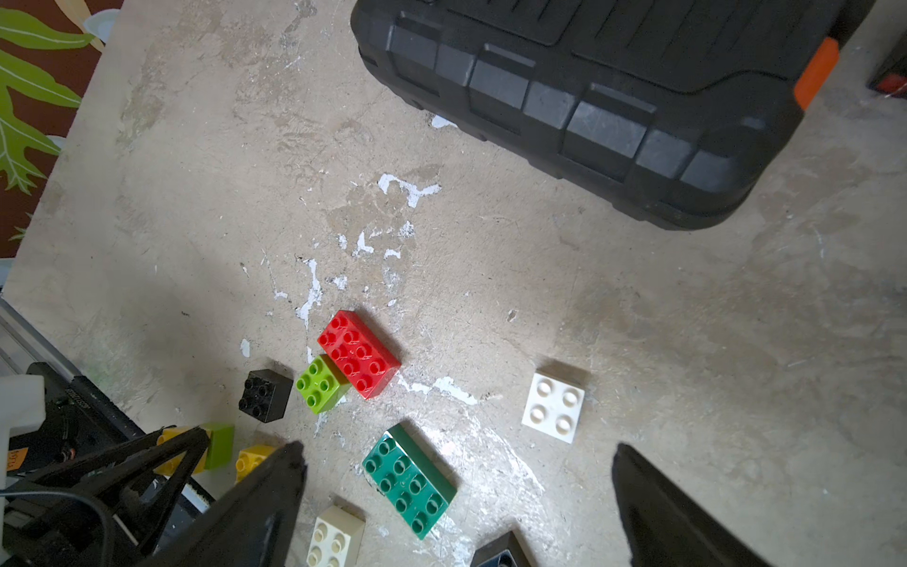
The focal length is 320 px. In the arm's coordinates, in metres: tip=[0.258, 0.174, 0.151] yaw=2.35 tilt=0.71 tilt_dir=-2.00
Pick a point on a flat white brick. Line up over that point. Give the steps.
Flat white brick: pixel (554, 412)
Where the gripper would land: (511, 397)
Error right in the picture ≈ 0.029 m
Error up in the picture ≈ -0.005 m
Picture right, in the arm's axes = (cos(yaw), sin(yaw)) = (cos(2.35), sin(2.35)) = (-0.703, 0.711)
Picture up, in the arm's axes = (-sin(yaw), cos(yaw)) = (-0.711, -0.703)
Move = error right × picture right + error up × picture up = 0.029 × (-0.703, 0.711) + (-0.005) × (-0.711, -0.703) = (-0.017, 0.024) m
New position = tip + move = (0.258, 0.174) + (-0.017, 0.024) = (0.241, 0.198) m
Distance to move = √((-0.017)² + 0.024²) = 0.029 m
Already lined up (within 0.02 m)? 0.029 ≥ 0.02, so no
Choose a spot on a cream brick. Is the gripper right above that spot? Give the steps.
Cream brick: pixel (336, 537)
Where the gripper would land: (511, 397)
Error right in the picture ≈ -0.128 m
Error up in the picture ≈ -0.096 m
Picture right, in the arm's axes = (cos(yaw), sin(yaw)) = (cos(2.35), sin(2.35)) = (-0.703, 0.711)
Picture up, in the arm's axes = (-sin(yaw), cos(yaw)) = (-0.711, -0.703)
Move = error right × picture right + error up × picture up = -0.128 × (-0.703, 0.711) + (-0.096) × (-0.711, -0.703) = (0.158, -0.024) m
New position = tip + move = (0.258, 0.174) + (0.158, -0.024) = (0.416, 0.150) m
Distance to move = √(0.158² + (-0.024)²) = 0.160 m
Lined up (within 0.02 m)? 0.160 ≥ 0.02, so no
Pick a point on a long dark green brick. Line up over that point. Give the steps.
Long dark green brick: pixel (410, 483)
Where the gripper would land: (511, 397)
Error right in the picture ≈ -0.068 m
Error up in the picture ≈ -0.053 m
Picture right, in the arm's axes = (cos(yaw), sin(yaw)) = (cos(2.35), sin(2.35)) = (-0.703, 0.711)
Picture up, in the arm's axes = (-sin(yaw), cos(yaw)) = (-0.711, -0.703)
Move = error right × picture right + error up × picture up = -0.068 × (-0.703, 0.711) + (-0.053) × (-0.711, -0.703) = (0.085, -0.011) m
New position = tip + move = (0.258, 0.174) + (0.085, -0.011) = (0.343, 0.163) m
Distance to move = √(0.085² + (-0.011)²) = 0.086 m
Already lined up (within 0.02 m)? 0.086 ≥ 0.02, so no
